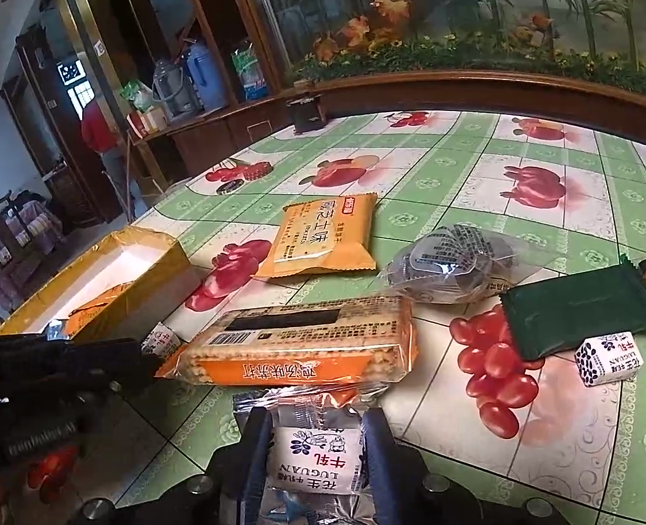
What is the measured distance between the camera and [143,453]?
0.504 ft

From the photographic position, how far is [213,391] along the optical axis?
17.9cm

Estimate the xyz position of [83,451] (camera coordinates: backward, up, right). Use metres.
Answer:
(-0.161, -0.111, -0.153)

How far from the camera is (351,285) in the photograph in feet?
0.725

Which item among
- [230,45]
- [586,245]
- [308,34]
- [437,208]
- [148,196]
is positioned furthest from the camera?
[148,196]

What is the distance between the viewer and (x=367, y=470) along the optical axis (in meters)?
0.095

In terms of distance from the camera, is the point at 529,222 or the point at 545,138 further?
the point at 545,138

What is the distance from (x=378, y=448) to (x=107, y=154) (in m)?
3.091

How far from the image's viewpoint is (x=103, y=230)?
317.2 centimetres

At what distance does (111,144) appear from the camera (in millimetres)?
2205

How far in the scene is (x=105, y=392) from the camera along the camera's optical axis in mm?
131

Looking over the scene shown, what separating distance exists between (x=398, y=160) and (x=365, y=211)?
144 millimetres

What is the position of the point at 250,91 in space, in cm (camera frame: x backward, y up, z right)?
(-141.9, 77.1, -30.7)

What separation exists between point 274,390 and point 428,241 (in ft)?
0.325

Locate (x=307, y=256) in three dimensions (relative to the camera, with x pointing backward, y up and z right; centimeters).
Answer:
(-22.9, 0.4, -1.0)

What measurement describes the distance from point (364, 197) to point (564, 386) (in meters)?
0.199

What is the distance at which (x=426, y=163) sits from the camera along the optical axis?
0.353m

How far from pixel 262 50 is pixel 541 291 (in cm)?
146.8

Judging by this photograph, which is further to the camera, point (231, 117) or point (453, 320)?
point (231, 117)

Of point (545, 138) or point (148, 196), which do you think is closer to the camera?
point (545, 138)

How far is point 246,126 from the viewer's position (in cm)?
143.0

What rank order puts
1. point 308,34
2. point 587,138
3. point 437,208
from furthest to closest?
1. point 308,34
2. point 587,138
3. point 437,208

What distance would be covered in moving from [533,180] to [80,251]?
3701 millimetres
